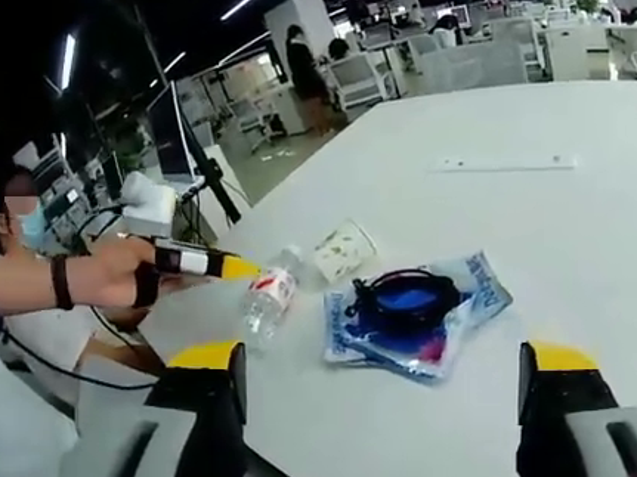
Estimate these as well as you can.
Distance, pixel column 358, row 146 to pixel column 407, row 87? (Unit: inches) roughly 158.2 in
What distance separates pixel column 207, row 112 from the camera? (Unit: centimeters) That's 494.9 cm.
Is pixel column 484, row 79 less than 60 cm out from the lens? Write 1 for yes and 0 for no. 0
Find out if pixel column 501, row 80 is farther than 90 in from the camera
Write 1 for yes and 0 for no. 0
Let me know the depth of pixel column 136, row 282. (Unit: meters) Somewhere near 0.335 m.
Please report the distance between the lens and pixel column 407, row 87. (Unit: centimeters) Around 417.0 cm.
